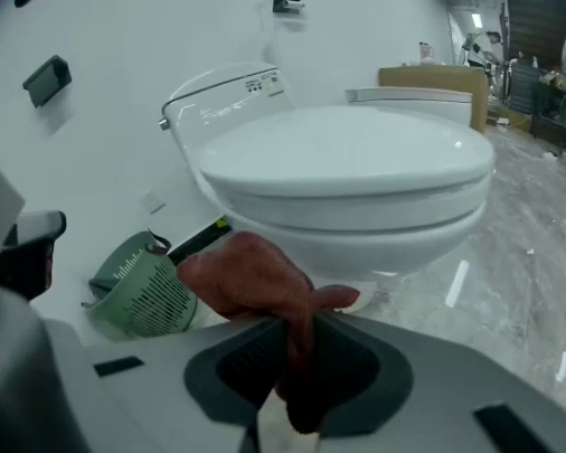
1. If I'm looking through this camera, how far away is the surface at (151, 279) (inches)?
Approximately 17.3 in.
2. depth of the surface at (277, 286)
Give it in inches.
Looks like 3.7 in.
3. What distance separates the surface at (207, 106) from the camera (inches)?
Somewhere near 15.3 in.
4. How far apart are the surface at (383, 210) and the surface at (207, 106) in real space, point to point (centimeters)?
They're about 51.1 cm apart.
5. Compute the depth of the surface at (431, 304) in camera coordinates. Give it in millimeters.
It's roughly 342 mm from the lens.
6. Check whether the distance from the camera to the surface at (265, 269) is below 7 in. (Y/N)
Y
